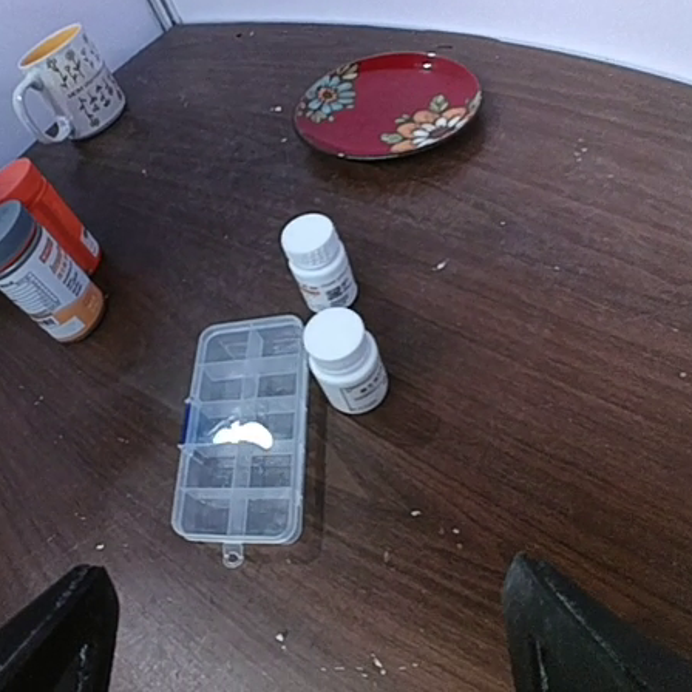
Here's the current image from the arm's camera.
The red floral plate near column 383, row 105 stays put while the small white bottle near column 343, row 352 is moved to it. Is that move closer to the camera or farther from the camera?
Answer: Farther
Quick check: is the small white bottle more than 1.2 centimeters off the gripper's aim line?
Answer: Yep
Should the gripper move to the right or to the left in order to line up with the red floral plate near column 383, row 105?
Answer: Right
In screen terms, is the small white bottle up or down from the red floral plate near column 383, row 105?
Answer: Down
